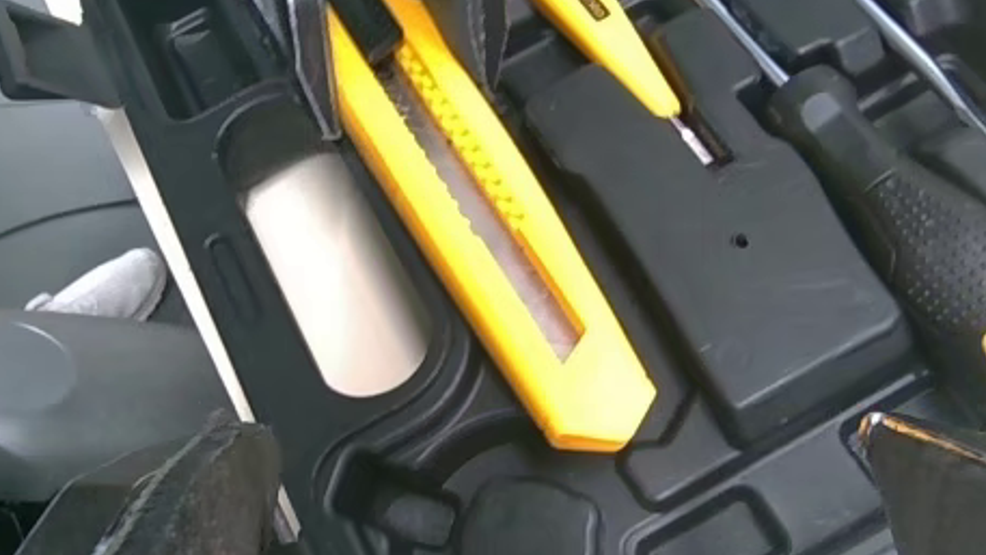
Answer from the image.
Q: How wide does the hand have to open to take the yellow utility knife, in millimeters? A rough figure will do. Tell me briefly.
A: From the image, the width of the yellow utility knife is estimated at 28 millimetres.
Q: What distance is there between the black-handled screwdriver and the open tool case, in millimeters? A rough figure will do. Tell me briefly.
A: From the black-handled screwdriver to the open tool case it is 34 millimetres.
